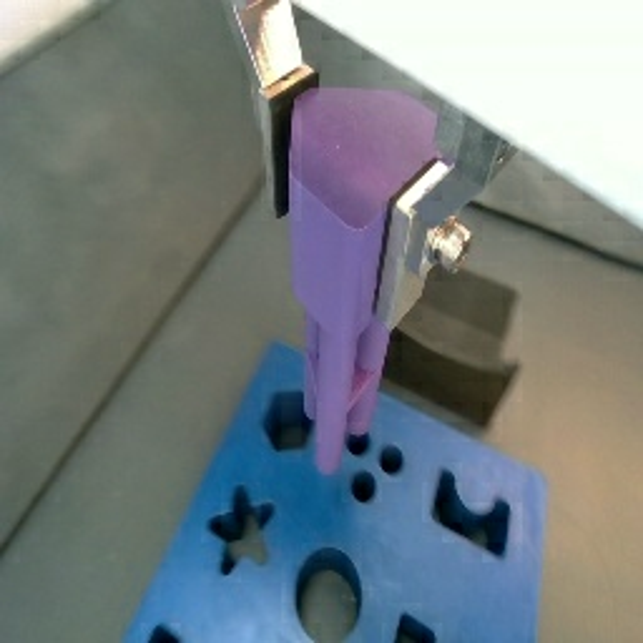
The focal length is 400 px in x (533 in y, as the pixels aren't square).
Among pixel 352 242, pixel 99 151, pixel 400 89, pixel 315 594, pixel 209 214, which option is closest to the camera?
pixel 352 242

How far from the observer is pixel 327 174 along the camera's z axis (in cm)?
14.2

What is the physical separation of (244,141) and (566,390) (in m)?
0.42

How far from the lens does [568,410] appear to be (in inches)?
14.15

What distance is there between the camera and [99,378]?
36.3 cm

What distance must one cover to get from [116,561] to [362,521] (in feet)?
0.64

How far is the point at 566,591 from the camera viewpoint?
290mm

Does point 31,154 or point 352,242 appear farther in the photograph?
point 31,154

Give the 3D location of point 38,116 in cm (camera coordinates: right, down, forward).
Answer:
(-24.9, -14.1, 35.2)

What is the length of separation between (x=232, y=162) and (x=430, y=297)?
0.881 feet

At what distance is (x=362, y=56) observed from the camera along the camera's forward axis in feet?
1.69

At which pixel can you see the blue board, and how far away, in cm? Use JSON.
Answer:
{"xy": [415, 566], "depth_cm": 25.4}

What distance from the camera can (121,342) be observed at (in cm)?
38.0

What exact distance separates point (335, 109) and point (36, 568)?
0.34 metres

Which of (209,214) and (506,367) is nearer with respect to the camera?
(506,367)

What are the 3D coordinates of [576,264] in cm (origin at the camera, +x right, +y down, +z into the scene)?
(30.0, -5.1, 44.6)

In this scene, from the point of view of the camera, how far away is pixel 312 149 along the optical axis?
145mm

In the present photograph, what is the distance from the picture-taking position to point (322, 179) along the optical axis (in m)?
0.14
